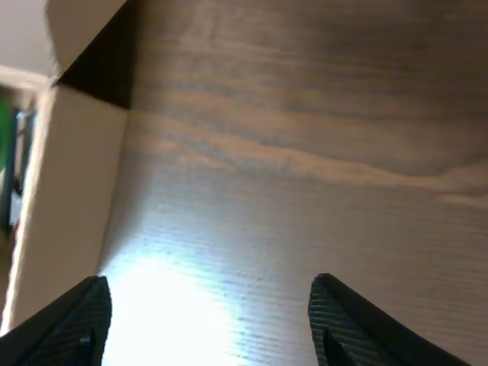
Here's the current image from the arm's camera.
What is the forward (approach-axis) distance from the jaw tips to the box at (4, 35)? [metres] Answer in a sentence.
To be level with the box at (4, 35), the gripper must still advance 0.090 metres.
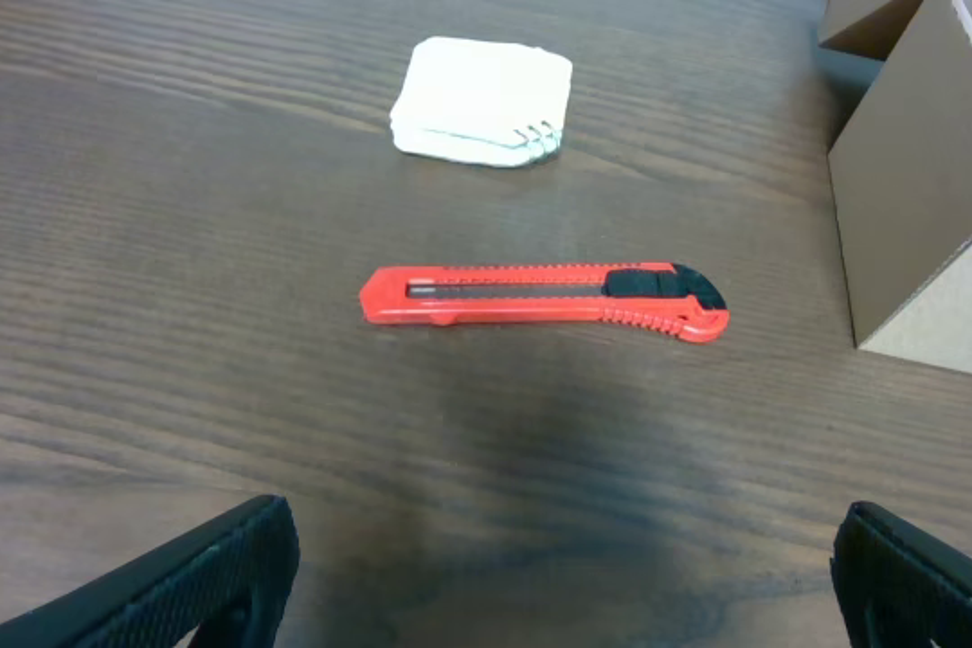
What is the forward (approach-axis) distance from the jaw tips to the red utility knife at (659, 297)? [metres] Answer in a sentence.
To be level with the red utility knife at (659, 297), the gripper must still advance 0.151 metres.
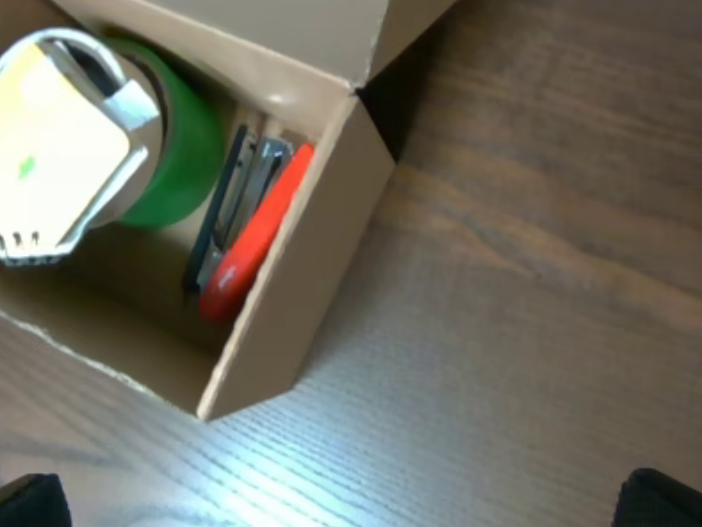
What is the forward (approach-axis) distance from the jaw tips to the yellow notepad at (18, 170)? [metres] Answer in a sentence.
To be level with the yellow notepad at (18, 170), the gripper must still advance 0.153 metres.
